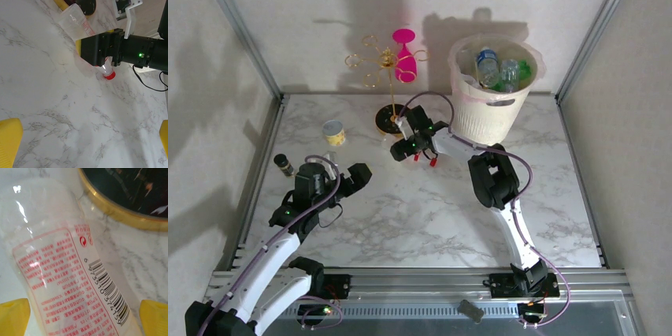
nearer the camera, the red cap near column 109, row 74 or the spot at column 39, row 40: The spot at column 39, row 40.
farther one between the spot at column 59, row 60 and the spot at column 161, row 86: The spot at column 161, row 86.
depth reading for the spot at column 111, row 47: 25 cm.
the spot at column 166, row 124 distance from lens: 9 cm.
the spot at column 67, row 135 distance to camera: 27 cm.
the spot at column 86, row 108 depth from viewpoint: 32 cm.
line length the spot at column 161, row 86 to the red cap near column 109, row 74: 48 cm.
